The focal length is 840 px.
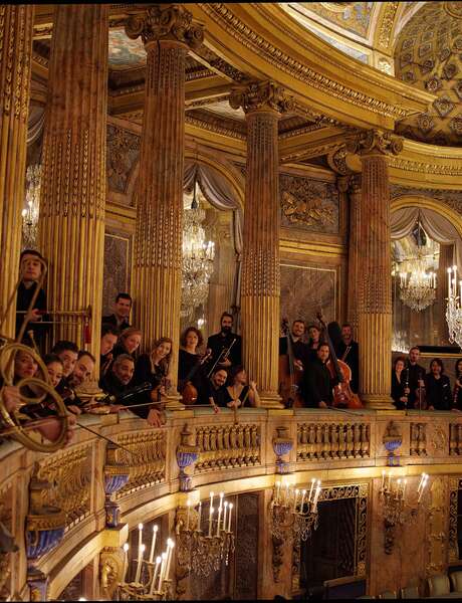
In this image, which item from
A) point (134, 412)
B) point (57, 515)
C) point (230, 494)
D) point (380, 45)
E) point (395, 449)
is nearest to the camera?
point (57, 515)

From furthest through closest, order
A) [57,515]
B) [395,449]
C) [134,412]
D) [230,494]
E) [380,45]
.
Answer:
1. [380,45]
2. [395,449]
3. [230,494]
4. [134,412]
5. [57,515]

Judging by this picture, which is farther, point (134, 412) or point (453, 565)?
point (453, 565)

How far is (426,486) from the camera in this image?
15773 millimetres

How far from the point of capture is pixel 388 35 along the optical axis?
18188 millimetres

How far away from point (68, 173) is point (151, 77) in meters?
3.32

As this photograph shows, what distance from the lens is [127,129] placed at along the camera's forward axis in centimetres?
1634

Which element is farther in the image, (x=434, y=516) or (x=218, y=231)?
(x=218, y=231)

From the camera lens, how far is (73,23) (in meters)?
8.70

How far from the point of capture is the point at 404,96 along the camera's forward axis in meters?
16.8

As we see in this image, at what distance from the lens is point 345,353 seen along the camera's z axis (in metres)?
16.2

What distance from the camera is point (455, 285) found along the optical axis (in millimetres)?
20594

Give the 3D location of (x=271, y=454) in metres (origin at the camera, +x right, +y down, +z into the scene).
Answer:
(0.61, 2.30, 12.69)

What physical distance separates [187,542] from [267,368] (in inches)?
167

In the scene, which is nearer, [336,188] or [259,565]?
[259,565]

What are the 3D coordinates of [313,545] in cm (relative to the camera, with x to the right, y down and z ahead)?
(155, 455, 1577)

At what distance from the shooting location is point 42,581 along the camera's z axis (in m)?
4.77

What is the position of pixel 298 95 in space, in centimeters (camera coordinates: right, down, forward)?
(120, -363, 1491)

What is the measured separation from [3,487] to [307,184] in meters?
16.7

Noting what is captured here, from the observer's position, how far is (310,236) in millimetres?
20219

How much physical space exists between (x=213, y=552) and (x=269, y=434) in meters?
3.40

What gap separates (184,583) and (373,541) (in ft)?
18.5

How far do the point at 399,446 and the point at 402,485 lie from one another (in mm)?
694
